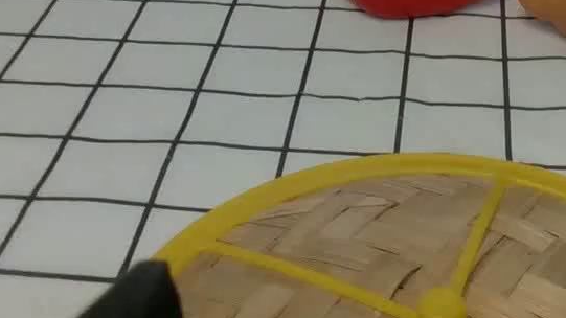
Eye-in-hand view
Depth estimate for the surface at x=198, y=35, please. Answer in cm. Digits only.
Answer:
47.7
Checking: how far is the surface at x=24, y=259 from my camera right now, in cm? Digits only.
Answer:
36.2
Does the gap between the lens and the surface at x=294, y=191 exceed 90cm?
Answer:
No.
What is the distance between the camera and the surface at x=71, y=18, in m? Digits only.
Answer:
0.496
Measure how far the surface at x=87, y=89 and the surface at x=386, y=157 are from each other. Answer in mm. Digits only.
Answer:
150
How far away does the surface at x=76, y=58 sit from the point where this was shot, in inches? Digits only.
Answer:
18.3
